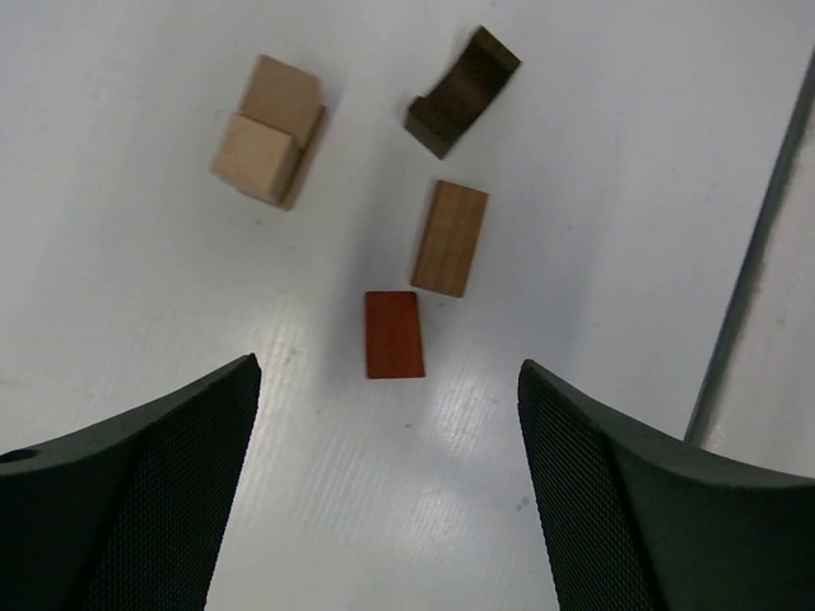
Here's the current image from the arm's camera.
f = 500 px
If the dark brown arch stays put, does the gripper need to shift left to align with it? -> No
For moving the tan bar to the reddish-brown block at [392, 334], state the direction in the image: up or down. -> Down
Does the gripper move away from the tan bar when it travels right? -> No
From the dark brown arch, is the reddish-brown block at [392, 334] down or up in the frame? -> Down
